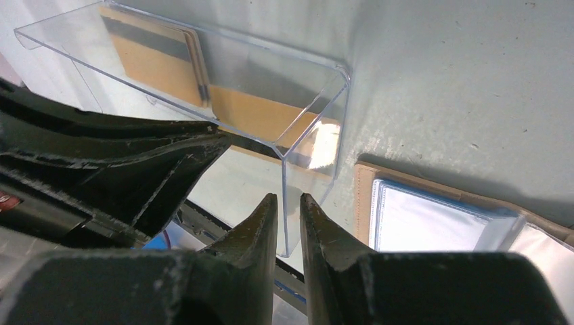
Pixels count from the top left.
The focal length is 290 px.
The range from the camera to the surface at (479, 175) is 13.8 cm.
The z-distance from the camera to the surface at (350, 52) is 13.4 cm.
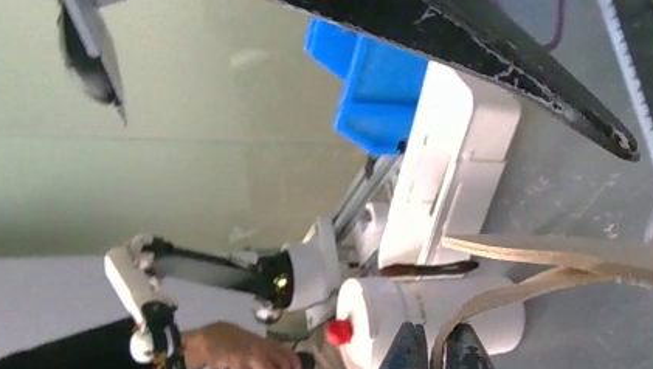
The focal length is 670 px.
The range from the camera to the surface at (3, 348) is 198.9 cm.
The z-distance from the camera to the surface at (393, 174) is 89.8 cm.
